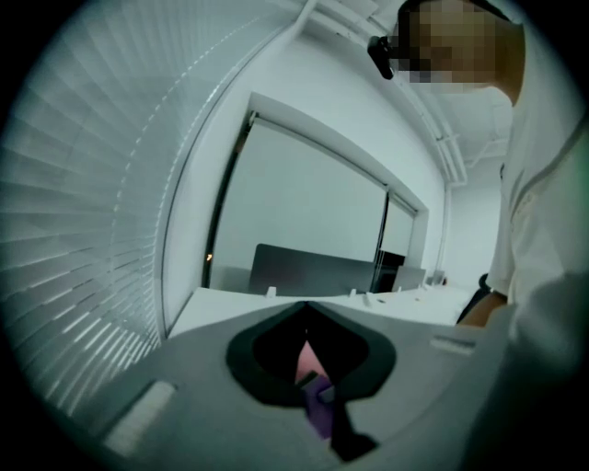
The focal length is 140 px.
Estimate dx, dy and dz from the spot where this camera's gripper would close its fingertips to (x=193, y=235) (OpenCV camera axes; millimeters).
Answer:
(-431, -43, 374)

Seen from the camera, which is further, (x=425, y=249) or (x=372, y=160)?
(x=425, y=249)

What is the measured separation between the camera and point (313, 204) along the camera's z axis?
931mm

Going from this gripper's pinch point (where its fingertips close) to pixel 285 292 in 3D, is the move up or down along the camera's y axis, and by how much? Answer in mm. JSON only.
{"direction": "down", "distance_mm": 243}

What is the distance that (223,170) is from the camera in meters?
0.707

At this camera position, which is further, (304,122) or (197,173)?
(304,122)

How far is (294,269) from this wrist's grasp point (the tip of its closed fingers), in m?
0.577

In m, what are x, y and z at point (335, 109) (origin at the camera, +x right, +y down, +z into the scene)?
(0.268, -0.902, 0.797)

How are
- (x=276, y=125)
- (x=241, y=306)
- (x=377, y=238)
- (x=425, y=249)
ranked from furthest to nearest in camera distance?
(x=425, y=249) > (x=377, y=238) > (x=276, y=125) > (x=241, y=306)

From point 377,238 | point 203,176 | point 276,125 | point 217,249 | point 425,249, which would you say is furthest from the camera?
point 425,249

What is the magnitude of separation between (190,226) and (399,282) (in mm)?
1607

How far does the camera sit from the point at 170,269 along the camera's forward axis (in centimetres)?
31.1

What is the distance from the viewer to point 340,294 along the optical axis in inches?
32.28

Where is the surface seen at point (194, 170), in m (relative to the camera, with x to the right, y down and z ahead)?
(-0.315, -0.191, 0.342)

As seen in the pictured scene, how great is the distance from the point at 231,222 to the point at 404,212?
6.340 feet

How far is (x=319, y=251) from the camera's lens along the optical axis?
3.203ft

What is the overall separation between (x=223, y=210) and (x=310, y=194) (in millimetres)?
556

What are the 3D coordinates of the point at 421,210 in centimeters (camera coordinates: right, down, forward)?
(173.6, -33.0, 158.2)

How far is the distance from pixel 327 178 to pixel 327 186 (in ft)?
0.184

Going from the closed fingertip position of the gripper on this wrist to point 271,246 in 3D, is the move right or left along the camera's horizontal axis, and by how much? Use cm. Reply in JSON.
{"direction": "left", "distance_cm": 12.8}

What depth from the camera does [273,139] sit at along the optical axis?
78.7 centimetres

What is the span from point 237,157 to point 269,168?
0.655 ft

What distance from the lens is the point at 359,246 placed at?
115.1 centimetres

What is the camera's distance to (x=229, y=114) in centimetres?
42.9

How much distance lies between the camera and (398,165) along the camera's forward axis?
1136 mm

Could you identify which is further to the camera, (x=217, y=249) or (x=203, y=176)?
(x=217, y=249)

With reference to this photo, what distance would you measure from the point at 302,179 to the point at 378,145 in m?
0.794
